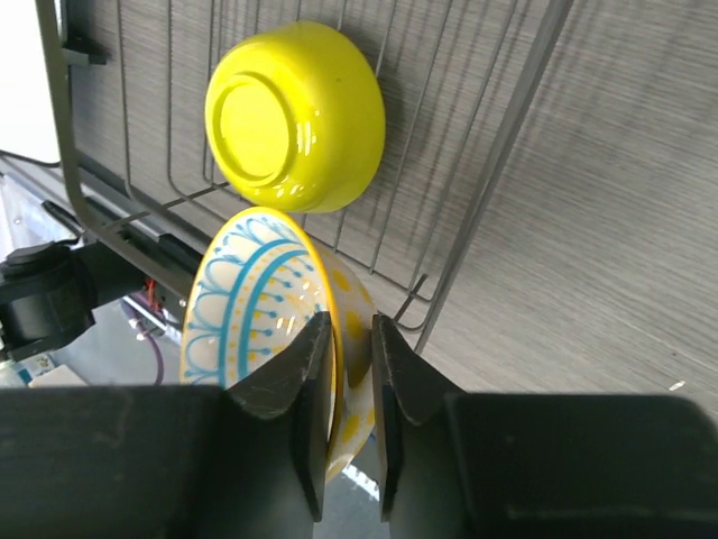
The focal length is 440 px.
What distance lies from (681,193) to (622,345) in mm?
87

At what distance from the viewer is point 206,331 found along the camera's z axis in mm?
200

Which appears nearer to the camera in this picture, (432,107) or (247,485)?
(247,485)

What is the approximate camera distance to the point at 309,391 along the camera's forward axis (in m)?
0.081

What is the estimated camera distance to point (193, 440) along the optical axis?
3.3cm

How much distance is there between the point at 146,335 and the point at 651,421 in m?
0.575

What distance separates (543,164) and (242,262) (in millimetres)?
162

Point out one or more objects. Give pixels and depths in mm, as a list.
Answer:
- yellow-green bowl (298, 118): 220 mm

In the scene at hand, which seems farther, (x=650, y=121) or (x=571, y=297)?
(x=571, y=297)

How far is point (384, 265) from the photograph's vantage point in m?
0.311

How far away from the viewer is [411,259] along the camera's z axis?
0.298 metres

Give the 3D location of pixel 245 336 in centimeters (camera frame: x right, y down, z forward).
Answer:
(-5.4, 3.1, 20.4)

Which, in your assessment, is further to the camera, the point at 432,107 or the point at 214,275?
the point at 432,107

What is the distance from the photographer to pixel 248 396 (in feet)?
0.250

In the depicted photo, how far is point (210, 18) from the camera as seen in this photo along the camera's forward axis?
0.311m

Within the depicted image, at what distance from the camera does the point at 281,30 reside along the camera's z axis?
0.233 m

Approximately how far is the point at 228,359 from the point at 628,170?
0.211 metres

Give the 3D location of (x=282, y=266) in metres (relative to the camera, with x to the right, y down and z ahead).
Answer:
(-0.034, -0.001, 0.191)
